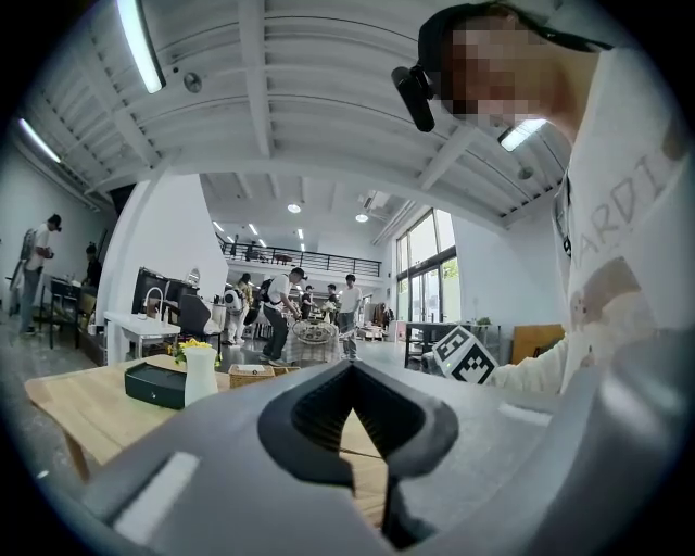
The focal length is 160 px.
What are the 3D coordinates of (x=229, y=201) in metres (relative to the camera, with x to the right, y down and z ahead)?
(-5.299, -3.463, 5.925)

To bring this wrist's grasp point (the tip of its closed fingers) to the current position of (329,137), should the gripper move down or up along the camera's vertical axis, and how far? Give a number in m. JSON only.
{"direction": "up", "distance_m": 1.612}

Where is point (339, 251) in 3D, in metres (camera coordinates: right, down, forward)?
(-0.413, -1.177, 6.817)

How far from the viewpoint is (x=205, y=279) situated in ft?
11.682

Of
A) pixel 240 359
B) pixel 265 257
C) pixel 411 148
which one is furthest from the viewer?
pixel 265 257

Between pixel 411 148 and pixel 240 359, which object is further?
pixel 240 359

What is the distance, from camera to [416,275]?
18.233 feet

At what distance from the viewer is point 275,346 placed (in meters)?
2.231

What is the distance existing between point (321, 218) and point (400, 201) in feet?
10.778

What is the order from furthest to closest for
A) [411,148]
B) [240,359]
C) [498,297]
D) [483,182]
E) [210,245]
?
[210,245], [498,297], [240,359], [483,182], [411,148]

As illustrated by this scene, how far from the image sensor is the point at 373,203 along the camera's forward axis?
19.674 feet

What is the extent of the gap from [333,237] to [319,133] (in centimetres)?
546.3

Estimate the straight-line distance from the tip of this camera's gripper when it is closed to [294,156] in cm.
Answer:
214.7

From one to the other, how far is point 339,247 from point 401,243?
2684 millimetres

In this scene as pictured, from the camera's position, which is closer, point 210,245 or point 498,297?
point 498,297

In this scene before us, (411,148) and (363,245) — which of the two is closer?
(411,148)

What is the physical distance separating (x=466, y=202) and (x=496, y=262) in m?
1.371

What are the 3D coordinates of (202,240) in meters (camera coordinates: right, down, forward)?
(-3.707, -0.983, 3.273)

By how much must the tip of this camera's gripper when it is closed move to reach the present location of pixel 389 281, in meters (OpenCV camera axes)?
(1.639, 0.051, 6.493)

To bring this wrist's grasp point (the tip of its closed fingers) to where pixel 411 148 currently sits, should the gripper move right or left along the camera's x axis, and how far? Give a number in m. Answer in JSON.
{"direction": "right", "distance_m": 0.691}

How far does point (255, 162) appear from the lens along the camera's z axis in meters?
1.488

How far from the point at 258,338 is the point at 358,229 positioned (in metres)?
5.698

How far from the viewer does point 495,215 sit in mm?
2186

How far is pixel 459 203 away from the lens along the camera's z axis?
78.71 inches

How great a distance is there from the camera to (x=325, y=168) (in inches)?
64.13

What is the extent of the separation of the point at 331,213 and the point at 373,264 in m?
2.872

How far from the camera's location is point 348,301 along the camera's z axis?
3.187m
